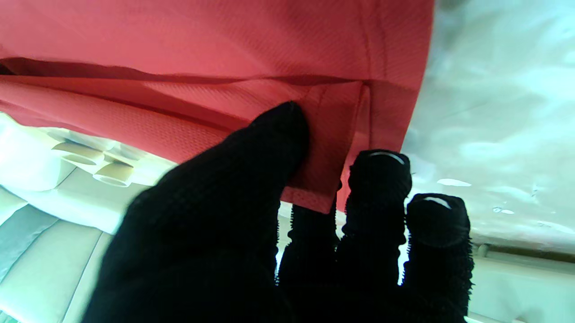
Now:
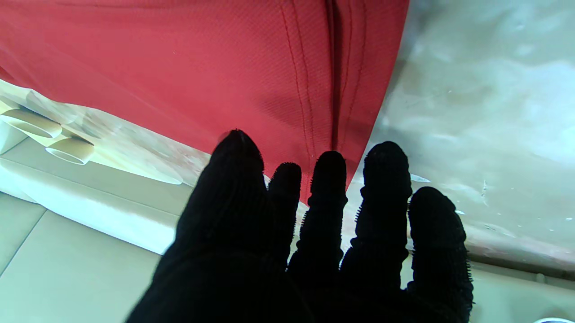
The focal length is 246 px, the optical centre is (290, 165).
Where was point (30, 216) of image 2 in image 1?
[89, 238]
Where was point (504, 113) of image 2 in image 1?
[553, 119]
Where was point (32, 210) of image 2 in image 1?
[90, 233]
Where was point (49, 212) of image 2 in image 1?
[104, 234]
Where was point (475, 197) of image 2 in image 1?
[524, 197]
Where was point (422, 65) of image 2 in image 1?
[454, 80]
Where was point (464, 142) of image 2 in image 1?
[508, 148]
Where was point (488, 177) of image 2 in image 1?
[538, 179]
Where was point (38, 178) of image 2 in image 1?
[90, 203]
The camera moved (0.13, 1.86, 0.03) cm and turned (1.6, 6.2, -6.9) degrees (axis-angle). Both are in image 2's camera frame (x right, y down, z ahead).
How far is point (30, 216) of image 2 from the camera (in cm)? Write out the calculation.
Same point in image 1: (89, 238)
Lens distortion: small
With the camera's turn undone = (89, 238) rotated by (-1.6, -6.2, 6.9) degrees = (29, 224)
Disparity in y = 224 - 216 = 8 px, too small to triangulate
Depth by eye: about 53.8 cm
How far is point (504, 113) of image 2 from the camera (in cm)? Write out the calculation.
Same point in image 1: (553, 119)
Lens distortion: too large to triangulate
Depth by eye: about 10.3 cm
